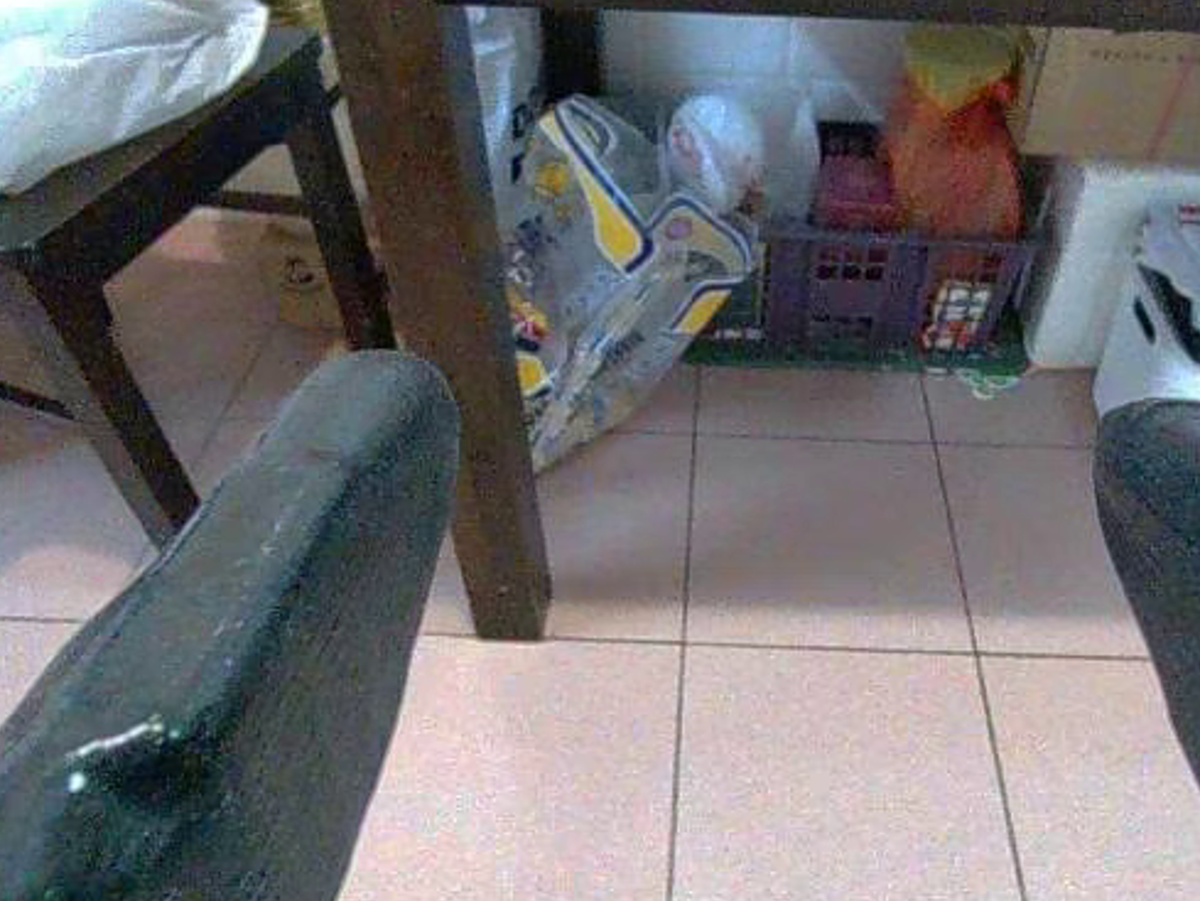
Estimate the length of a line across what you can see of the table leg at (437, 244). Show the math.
Actual span: about 6.8 cm
Endpoints: (385, 256), (495, 231)
Span in pixels = sqrt((495 - 385)^2 + (256 - 231)^2) = 113 px
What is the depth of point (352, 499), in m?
0.073
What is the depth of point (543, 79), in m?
1.098
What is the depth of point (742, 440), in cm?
106.6
